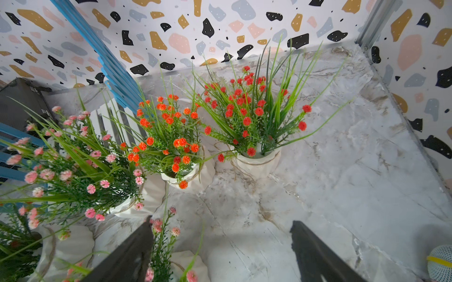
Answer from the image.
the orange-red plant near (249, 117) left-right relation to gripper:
right
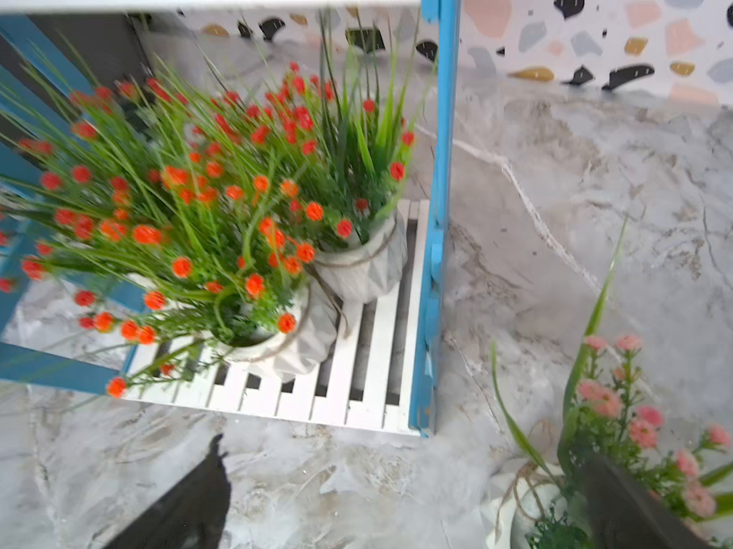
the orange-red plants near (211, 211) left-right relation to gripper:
left
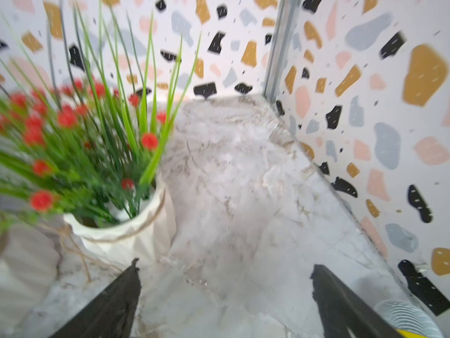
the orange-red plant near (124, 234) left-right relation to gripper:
left
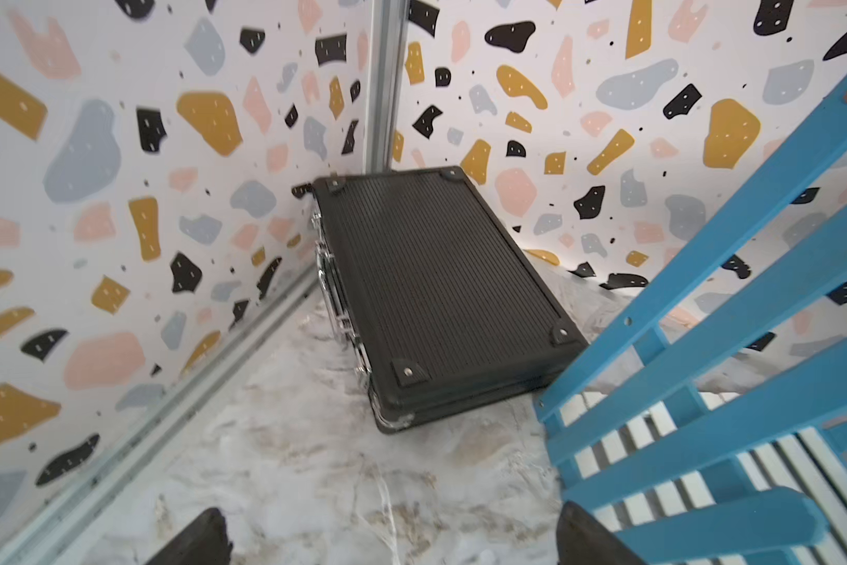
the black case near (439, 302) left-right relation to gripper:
right
